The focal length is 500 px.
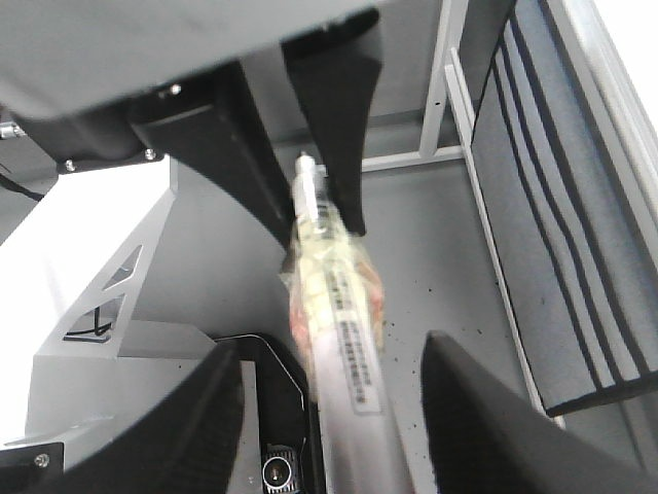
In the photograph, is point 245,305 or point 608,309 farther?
point 245,305

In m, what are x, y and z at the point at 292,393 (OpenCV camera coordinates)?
(-0.075, 0.292, 0.936)

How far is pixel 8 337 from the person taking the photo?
0.470 m

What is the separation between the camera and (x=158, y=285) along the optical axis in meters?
1.182

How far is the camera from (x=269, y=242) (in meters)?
1.202

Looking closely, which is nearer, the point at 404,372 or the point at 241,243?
the point at 404,372

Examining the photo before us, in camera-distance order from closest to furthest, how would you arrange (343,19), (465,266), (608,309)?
(343,19) < (608,309) < (465,266)

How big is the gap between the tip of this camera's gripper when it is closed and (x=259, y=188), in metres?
0.052

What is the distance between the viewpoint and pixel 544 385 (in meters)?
0.585

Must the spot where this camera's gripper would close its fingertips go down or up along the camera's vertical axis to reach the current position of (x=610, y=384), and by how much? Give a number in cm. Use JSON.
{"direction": "down", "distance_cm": 9.3}

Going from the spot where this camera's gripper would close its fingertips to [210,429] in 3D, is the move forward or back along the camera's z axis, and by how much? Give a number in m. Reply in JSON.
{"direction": "back", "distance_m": 0.031}

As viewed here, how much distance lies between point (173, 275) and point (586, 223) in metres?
0.966

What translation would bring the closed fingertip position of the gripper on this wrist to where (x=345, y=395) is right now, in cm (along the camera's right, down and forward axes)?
(0.2, -0.1, -2.1)

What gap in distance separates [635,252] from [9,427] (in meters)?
0.537

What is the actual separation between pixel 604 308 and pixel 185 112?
415 millimetres

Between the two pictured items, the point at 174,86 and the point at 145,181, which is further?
the point at 145,181

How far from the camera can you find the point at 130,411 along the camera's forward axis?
1.855 feet

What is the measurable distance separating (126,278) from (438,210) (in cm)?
83.2

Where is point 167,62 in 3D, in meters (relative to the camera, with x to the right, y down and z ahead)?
(-0.016, -0.017, 0.048)

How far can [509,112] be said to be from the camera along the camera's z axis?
57.1cm

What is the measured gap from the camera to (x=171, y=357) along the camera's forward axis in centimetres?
69.0

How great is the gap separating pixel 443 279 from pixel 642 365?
745 millimetres

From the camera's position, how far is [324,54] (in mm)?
105

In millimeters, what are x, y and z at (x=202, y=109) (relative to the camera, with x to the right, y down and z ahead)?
(-28, -27, 109)

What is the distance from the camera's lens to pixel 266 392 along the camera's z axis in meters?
0.916

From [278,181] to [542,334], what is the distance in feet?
1.628

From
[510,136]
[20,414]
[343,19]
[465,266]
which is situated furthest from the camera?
[465,266]
